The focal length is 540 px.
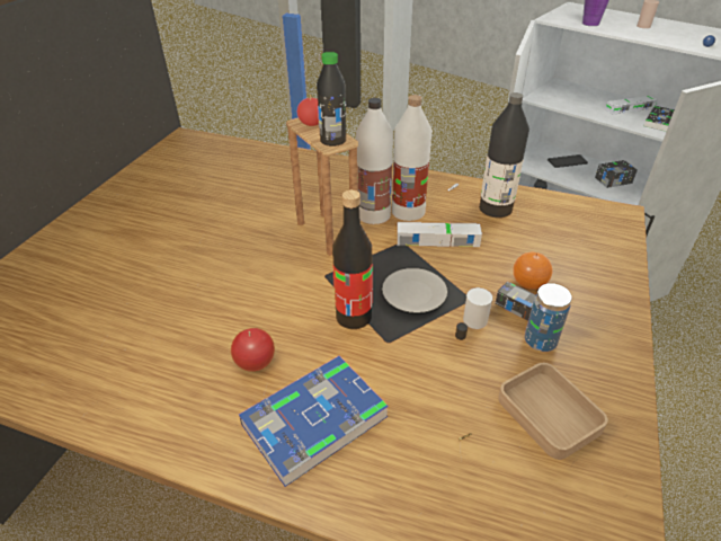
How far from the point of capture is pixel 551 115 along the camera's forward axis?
2394mm

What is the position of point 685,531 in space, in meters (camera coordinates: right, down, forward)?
(0.868, 0.696, 1.453)

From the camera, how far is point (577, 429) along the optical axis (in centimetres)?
93.1

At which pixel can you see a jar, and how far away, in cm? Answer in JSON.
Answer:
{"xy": [548, 318], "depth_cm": 100.4}

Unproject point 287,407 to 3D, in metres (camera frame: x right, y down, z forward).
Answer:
(-0.125, 0.236, 0.937)

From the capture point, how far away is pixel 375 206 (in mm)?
1363

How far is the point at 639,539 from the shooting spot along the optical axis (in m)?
0.795

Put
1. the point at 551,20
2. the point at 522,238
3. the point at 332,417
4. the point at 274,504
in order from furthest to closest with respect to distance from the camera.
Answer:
the point at 551,20
the point at 522,238
the point at 332,417
the point at 274,504

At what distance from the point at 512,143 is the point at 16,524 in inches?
64.56

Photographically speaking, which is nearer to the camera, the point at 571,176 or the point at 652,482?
the point at 652,482

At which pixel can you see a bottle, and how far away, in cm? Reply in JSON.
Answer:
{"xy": [374, 165], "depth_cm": 128.7}

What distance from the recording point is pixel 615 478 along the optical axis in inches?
34.12

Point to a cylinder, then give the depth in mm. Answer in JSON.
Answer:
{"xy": [477, 308], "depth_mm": 1079}

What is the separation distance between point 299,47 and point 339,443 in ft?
5.388

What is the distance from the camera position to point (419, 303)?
116.7cm

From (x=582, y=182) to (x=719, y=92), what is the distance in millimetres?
726

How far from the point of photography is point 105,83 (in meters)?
1.486

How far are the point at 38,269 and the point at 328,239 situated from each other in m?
0.679

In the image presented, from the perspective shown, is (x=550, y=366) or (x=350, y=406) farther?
(x=550, y=366)

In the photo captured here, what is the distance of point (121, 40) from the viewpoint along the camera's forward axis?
1.506 metres
